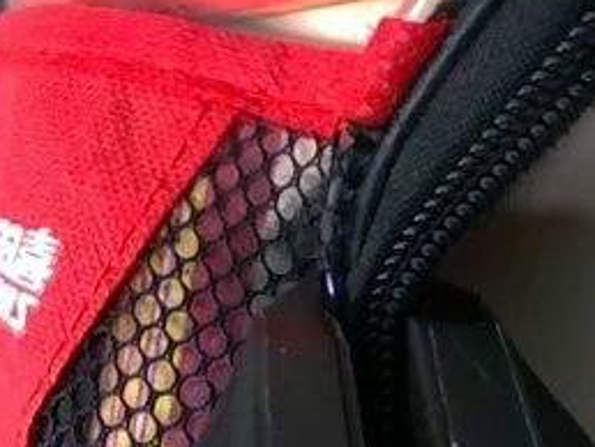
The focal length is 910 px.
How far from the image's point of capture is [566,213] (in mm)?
94

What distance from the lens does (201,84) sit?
0.106m

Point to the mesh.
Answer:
[151, 367]

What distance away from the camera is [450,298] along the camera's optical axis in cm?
8.2

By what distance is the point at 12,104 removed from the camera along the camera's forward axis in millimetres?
136

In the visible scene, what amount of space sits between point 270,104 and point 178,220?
0.061 feet

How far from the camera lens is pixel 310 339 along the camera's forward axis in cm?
7.4

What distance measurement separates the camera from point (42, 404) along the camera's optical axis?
119mm

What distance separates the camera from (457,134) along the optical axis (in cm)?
7.6

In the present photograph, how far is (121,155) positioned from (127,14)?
0.74 inches

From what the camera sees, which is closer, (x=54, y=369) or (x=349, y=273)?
(x=349, y=273)

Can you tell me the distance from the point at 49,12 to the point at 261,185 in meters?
0.052

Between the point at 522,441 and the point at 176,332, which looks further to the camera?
the point at 176,332

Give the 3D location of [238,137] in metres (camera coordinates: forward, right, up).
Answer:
(0.102, -0.006, 0.010)

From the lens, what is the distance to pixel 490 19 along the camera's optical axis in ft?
0.247

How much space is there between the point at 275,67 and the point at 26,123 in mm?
50

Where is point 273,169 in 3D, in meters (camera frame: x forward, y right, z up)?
(0.098, -0.002, 0.006)

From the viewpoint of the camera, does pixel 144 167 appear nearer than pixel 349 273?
No
